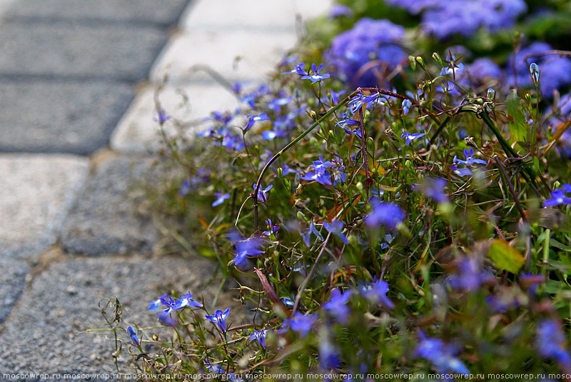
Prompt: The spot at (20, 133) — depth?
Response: 88 cm.

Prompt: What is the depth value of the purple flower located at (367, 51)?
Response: 85 cm.

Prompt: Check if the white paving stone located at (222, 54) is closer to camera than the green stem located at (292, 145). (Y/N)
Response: N.

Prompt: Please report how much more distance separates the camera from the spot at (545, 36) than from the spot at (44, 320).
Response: 30 cm.

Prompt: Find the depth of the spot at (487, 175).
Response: 59 cm.

